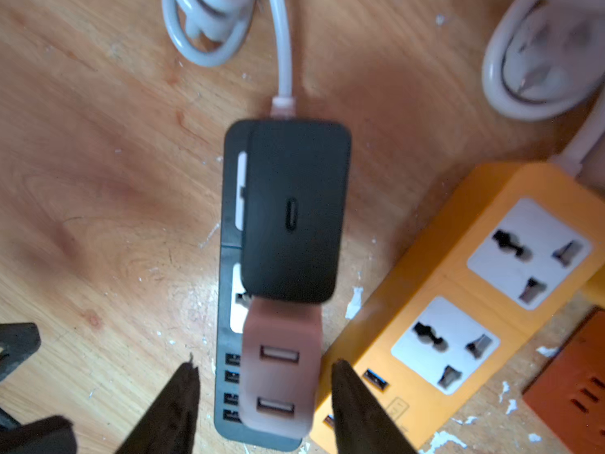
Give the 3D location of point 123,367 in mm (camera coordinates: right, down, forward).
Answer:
(-125, 92, 178)

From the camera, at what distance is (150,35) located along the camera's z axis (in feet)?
0.460

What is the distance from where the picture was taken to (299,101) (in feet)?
0.479

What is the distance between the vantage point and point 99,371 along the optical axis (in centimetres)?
17.9

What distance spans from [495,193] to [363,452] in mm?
105

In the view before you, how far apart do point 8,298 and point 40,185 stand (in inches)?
3.36

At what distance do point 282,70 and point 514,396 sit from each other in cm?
20.9

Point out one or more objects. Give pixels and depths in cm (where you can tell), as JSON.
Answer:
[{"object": "pink plug", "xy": [277, 383]}, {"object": "black adapter", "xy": [294, 209], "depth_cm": 10.5}]

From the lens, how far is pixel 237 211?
0.398 feet

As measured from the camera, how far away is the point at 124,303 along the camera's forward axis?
0.555 ft

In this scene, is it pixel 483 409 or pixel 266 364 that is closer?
pixel 266 364

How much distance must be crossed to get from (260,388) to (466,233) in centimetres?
10.3

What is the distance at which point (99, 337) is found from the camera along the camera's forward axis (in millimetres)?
174

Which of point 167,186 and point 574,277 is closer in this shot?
point 574,277

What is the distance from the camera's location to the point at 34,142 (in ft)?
0.496

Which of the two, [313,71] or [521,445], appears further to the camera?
[521,445]

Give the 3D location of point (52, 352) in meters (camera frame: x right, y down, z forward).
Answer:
(-0.181, 0.085, 0.177)

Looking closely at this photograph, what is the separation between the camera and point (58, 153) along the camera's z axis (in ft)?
0.499
